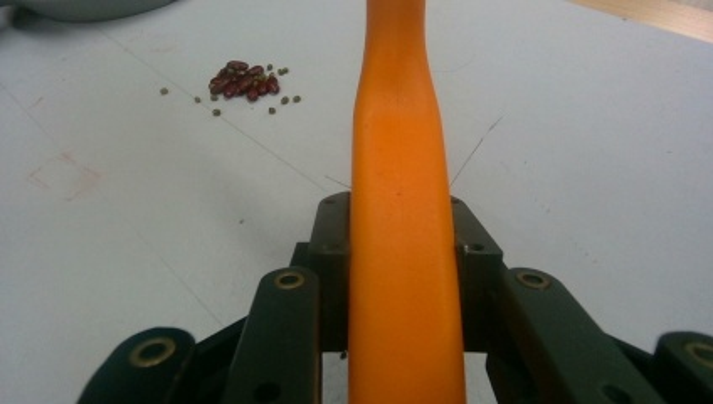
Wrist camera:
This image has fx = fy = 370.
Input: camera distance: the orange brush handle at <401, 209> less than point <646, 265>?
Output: Yes
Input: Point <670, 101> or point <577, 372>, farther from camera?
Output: point <670, 101>
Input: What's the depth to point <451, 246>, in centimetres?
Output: 8.1
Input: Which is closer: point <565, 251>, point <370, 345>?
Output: point <370, 345>
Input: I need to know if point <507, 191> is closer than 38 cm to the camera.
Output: Yes
